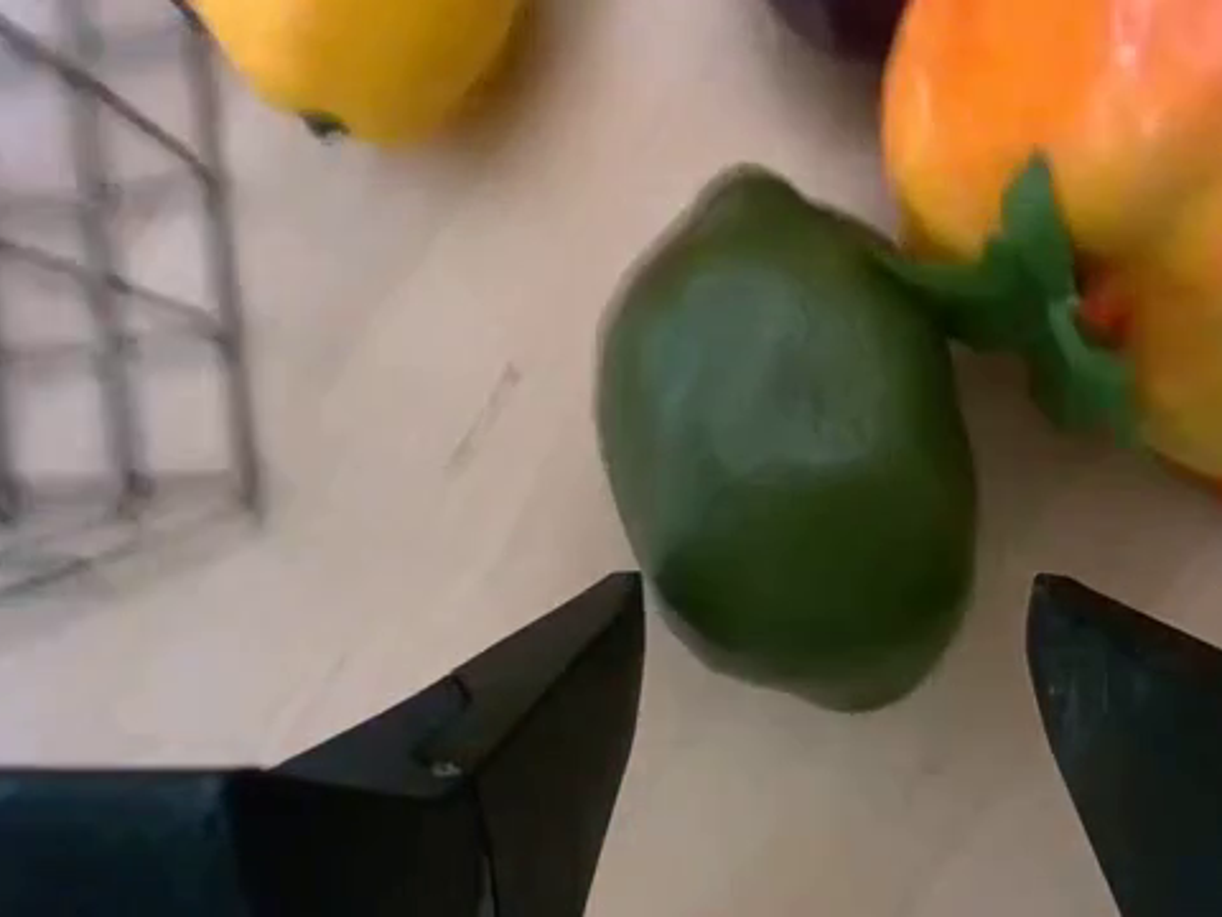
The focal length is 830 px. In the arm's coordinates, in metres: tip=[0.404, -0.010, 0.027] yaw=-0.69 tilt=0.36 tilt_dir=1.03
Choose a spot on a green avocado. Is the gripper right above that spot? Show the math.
Green avocado: at (785, 472)
Spot straight below the gripper: (811, 611)
Error right in the image ≈ -0.003 m
Error up in the image ≈ 0.018 m
Image right, in the arm's axes = (cos(yaw), sin(yaw)) = (cos(-0.69), sin(-0.69)) = (0.771, -0.637)
Image up, in the arm's axes = (-sin(yaw), cos(yaw)) = (0.637, 0.771)
Move = error right * image right + error up * image up = -0.003 * (0.771, -0.637) + 0.018 * (0.637, 0.771) = (0.009, 0.016) m
Goal = tip + move = (0.404, -0.010) + (0.009, 0.016) = (0.413, 0.006) m
Distance to move = sqrt(0.009^2 + 0.016^2) = 0.018 m
Lined up (within 0.02 m)? 0.018 < 0.02, so yes
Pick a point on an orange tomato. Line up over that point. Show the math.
Orange tomato: at (1187, 205)
Spot straight below the gripper: (811, 611)
Error right in the image ≈ 0.036 m
Error up in the image ≈ 0.044 m
Image right, in the arm's axes = (cos(yaw), sin(yaw)) = (cos(-0.69), sin(-0.69)) = (0.771, -0.637)
Image up, in the arm's axes = (-sin(yaw), cos(yaw)) = (0.637, 0.771)
Move = error right * image right + error up * image up = 0.036 * (0.771, -0.637) + 0.044 * (0.637, 0.771) = (0.056, 0.011) m
Goal = tip + move = (0.404, -0.010) + (0.056, 0.011) = (0.460, 0.001) m
Distance to move = sqrt(0.056^2 + 0.011^2) = 0.057 m
Lined up already (within 0.02 m)? 0.057 >= 0.02, so no
